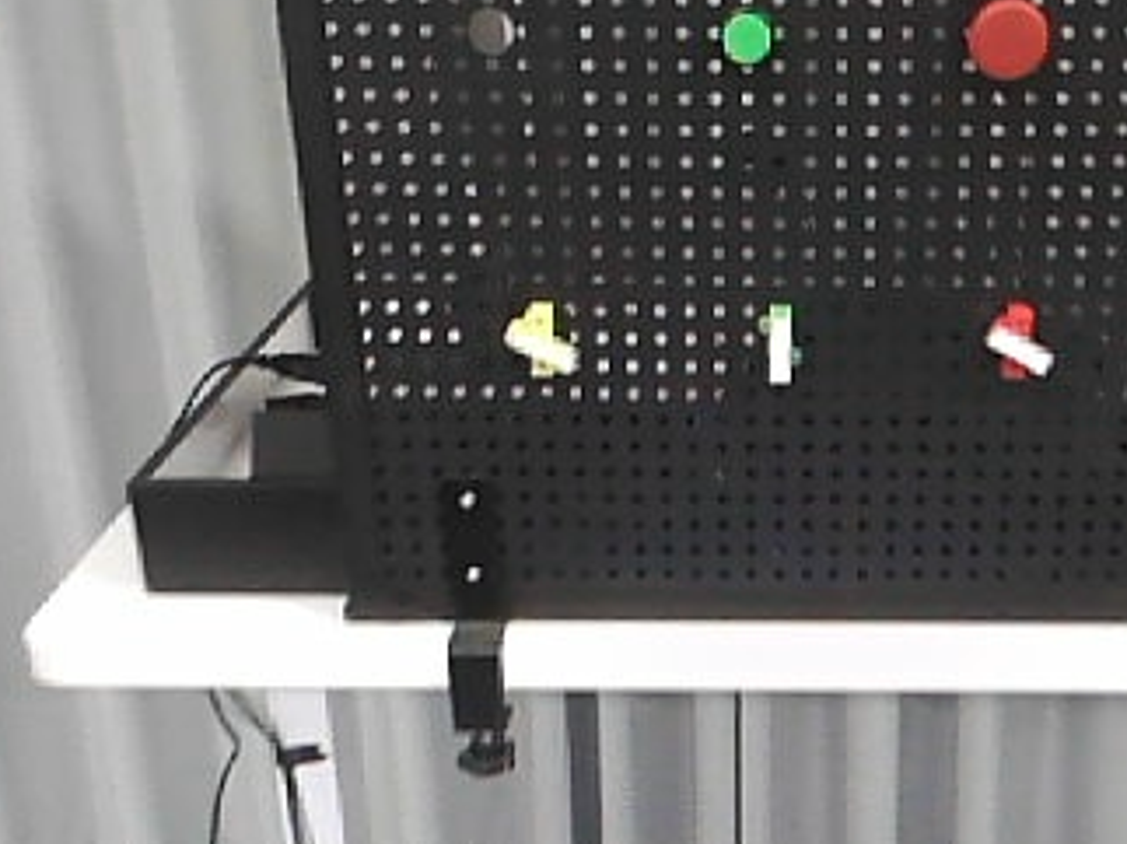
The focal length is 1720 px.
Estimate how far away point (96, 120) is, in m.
1.672
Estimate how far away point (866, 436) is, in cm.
96.1
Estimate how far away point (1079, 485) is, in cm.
96.3
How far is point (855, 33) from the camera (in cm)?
86.6
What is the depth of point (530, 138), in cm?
88.3
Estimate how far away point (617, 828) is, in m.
1.883
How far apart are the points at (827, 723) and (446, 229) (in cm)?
104.8
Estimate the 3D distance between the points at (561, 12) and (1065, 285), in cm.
29.6
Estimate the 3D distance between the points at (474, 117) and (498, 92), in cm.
1.9
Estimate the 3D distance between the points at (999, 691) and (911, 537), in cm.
81.0
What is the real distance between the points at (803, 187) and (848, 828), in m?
1.117
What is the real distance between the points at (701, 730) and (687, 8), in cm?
110.8
